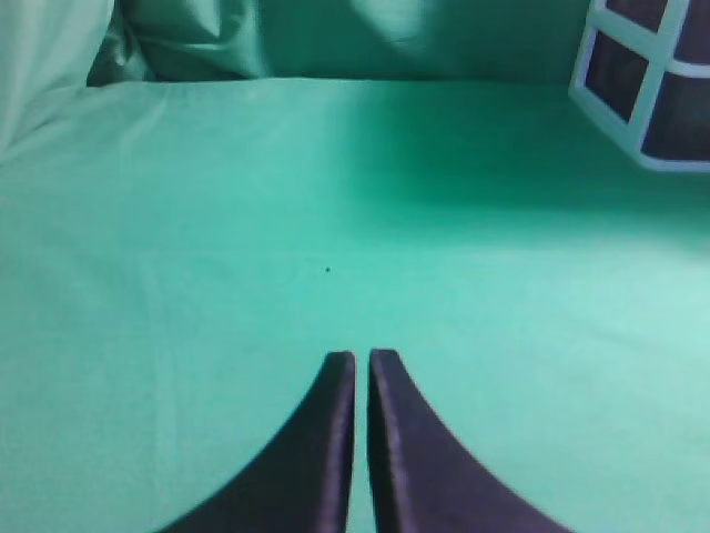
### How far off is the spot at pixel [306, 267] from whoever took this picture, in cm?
That's 39.8 cm.

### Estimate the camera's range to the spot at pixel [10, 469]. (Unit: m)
The depth is 0.263 m.

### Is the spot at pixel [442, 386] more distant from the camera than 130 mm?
yes

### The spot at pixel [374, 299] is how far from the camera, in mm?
Roughly 369 mm from the viewpoint.

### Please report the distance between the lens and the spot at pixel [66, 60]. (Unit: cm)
Its depth is about 59.1 cm.

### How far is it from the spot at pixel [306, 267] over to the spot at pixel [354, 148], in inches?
Roughly 8.1 in.

